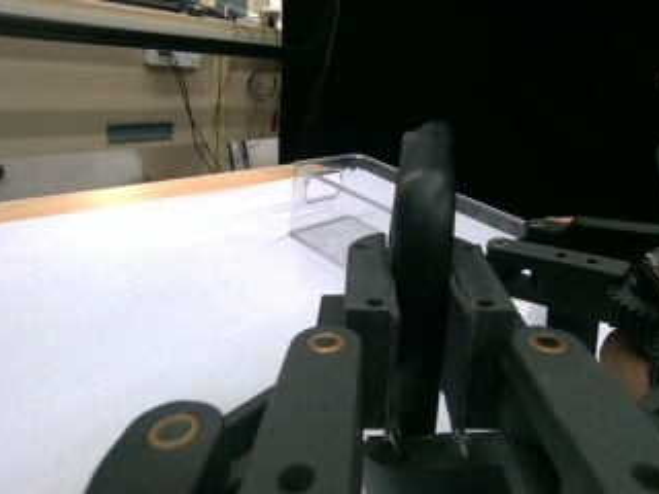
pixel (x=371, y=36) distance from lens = 1.464 m
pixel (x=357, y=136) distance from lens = 1.631 m
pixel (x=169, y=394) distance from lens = 0.256 m
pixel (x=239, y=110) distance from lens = 1.705 m
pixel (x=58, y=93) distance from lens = 1.308 m
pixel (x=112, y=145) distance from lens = 1.472 m
